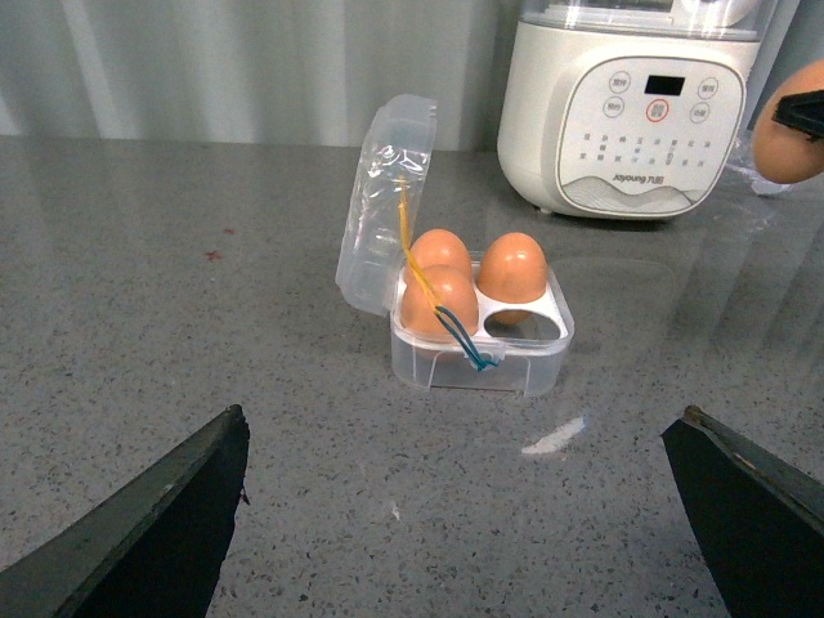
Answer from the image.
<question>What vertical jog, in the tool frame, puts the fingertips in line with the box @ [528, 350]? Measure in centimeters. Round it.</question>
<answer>7 down</answer>
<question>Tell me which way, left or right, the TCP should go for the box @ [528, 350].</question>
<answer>right</answer>
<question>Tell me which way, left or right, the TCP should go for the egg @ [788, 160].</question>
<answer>right</answer>
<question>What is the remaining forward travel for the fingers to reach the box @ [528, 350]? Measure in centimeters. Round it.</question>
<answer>14</answer>
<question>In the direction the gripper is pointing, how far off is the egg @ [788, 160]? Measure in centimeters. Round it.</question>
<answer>17</answer>
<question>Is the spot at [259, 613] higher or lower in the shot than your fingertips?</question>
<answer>lower</answer>
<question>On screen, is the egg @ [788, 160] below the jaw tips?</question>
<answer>no</answer>
